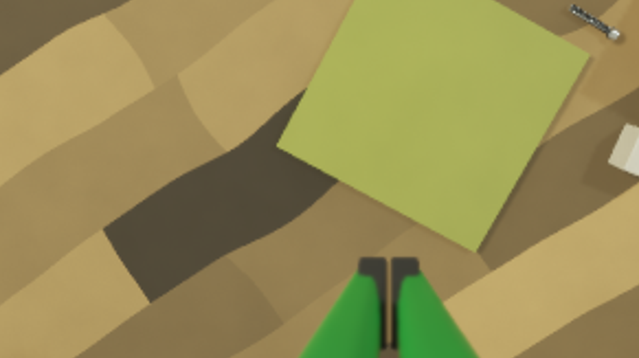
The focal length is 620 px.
| distant one of the surface at (x=244, y=282), the bolt at (x=596, y=23) | The surface at (x=244, y=282) |
| the tile at (x=431, y=97) camera depth | 11.4 in |
| the surface at (x=130, y=343) z-depth | 13.1 in |
| the surface at (x=170, y=211) camera depth | 12.5 in |
| range to the surface at (x=207, y=297) | 12.8 in |
| Euclidean distance the bolt at (x=596, y=23) to the surface at (x=244, y=282) | 8.3 in |
